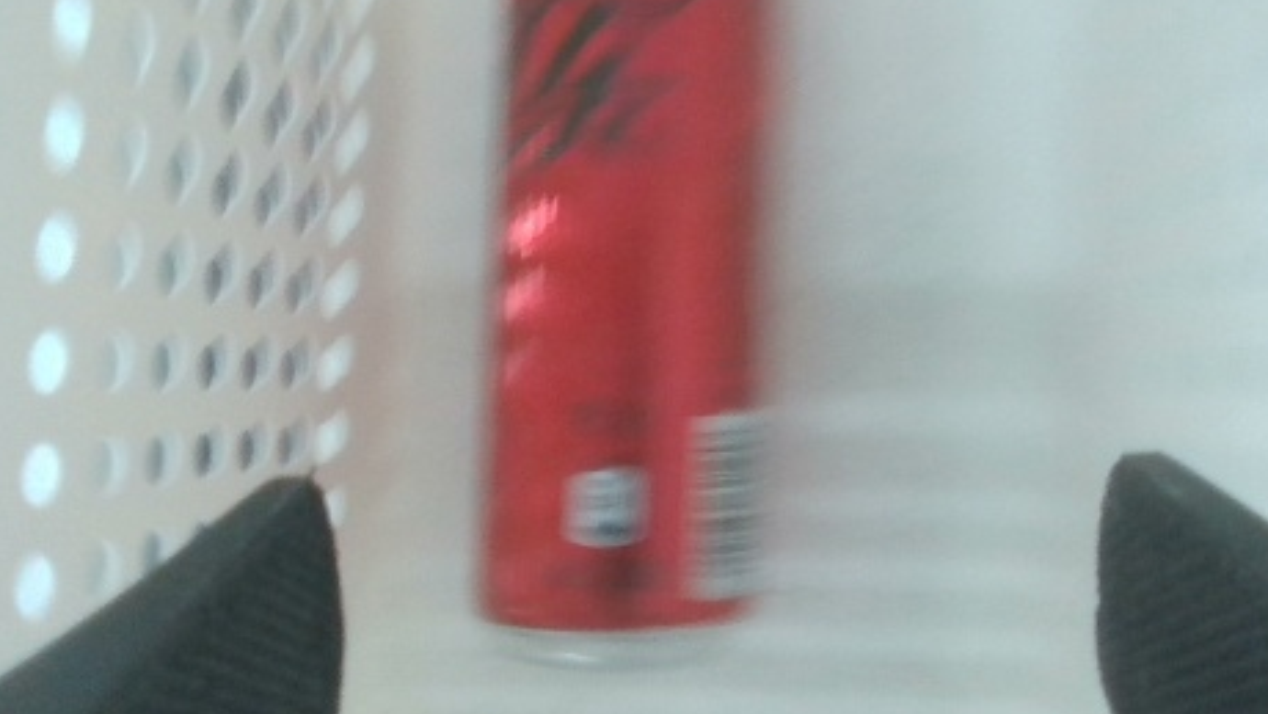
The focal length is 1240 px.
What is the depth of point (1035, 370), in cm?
26.1
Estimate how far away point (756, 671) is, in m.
0.26
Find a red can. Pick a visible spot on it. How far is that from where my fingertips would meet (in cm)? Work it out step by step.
Where the fingertips would meet: pixel (728, 547), depth ≈ 11.9 cm
Red can: pixel (627, 241), depth ≈ 20.8 cm
Ahead = object depth − fingertip depth = 20.8 − 11.9 = 8.9 cm
Right of the fingertips ≈ -1.4 cm
Down from the fingertips ≈ -3.0 cm
Total distance = √(ahead² + right² + down²) = √(8.9² + (-1.4)² + (-3.0)²) = 9.5 cm
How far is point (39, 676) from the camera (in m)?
0.08
